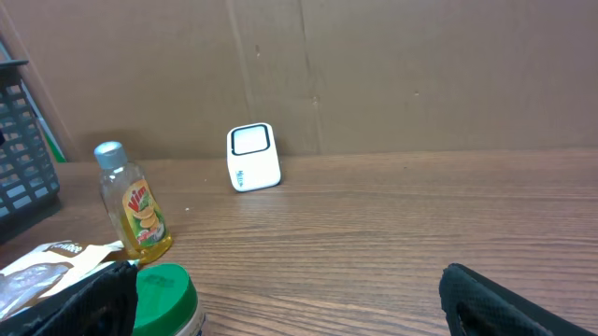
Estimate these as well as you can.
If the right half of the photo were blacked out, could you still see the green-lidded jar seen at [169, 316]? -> yes
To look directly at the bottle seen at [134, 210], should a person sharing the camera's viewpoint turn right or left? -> left
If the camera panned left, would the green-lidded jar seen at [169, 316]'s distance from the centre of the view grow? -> no
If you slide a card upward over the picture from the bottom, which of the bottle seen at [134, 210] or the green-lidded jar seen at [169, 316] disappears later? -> the bottle
